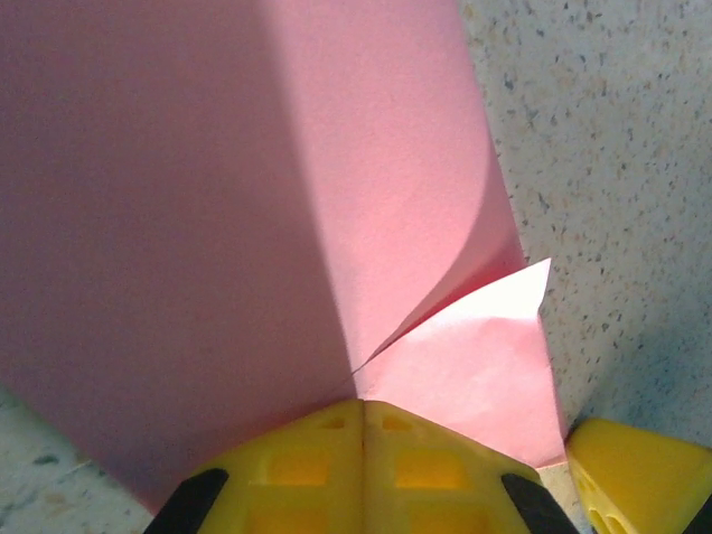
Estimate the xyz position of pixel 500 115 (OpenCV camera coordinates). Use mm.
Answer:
(36, -37, 107)

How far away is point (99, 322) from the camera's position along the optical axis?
6.5 centimetres

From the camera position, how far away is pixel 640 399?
0.575 feet

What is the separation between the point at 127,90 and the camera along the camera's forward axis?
63 millimetres

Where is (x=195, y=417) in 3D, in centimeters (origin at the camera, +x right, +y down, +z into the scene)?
(-2.8, 2.6, 7.4)

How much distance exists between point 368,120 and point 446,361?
5.9 cm

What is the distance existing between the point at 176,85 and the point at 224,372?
4.7 cm

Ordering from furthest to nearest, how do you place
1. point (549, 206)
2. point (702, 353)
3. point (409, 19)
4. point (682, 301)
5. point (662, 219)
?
point (702, 353), point (682, 301), point (662, 219), point (549, 206), point (409, 19)

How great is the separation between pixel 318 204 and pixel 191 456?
5.0 centimetres

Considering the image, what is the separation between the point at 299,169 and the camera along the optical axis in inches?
3.11

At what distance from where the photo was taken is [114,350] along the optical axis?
0.066m

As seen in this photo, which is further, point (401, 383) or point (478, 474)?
point (401, 383)

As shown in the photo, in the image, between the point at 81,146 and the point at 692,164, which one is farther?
the point at 692,164

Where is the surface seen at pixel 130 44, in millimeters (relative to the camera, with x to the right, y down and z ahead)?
(-33, -32, 62)

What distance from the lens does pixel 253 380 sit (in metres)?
0.079

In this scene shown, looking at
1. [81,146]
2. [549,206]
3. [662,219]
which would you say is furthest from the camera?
[662,219]

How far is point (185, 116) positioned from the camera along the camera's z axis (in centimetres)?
6.8

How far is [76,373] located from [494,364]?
0.312 feet

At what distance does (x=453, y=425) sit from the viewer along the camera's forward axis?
11.2 cm

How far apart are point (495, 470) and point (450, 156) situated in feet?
0.216

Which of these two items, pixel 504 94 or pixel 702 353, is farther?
pixel 702 353

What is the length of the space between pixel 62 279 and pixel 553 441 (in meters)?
0.143

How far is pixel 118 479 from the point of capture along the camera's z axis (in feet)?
0.227
